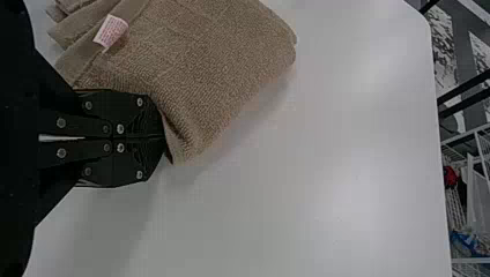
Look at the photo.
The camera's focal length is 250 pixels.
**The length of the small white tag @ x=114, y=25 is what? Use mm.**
25 mm

